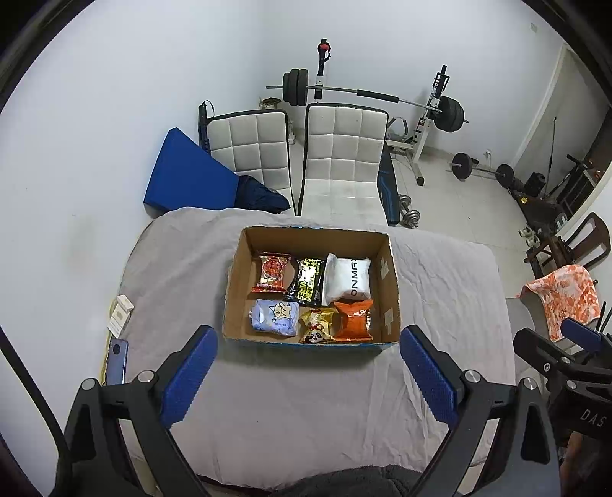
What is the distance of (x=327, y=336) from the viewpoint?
0.462m

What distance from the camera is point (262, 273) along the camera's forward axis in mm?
535

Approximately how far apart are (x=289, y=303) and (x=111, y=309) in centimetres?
50.7

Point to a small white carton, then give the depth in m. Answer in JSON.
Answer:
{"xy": [121, 314], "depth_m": 0.457}

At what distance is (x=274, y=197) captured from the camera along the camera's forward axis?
1083mm

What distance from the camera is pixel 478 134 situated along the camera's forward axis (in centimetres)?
182.3

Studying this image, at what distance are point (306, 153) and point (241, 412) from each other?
3.661 ft

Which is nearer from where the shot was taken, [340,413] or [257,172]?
[340,413]

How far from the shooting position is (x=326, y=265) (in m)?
0.556

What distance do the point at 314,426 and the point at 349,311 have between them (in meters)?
0.263

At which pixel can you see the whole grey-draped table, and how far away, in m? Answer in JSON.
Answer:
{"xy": [314, 413], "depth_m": 0.411}

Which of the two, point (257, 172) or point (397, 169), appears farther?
point (397, 169)

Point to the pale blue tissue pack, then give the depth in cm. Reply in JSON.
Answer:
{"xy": [276, 317], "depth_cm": 48.4}

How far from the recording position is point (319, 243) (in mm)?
561

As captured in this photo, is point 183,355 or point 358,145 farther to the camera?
point 358,145

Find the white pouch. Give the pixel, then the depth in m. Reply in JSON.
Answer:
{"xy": [349, 279], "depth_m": 0.505}

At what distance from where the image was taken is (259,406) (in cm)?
41.2

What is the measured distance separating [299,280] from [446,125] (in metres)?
1.943

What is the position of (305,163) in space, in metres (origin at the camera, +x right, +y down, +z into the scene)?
(-0.014, -0.498, 1.149)

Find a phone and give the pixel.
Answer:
(116, 361)

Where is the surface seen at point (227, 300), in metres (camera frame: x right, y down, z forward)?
(-0.158, 0.081, 0.430)

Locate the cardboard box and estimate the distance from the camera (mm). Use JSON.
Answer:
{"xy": [235, 291], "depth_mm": 477}
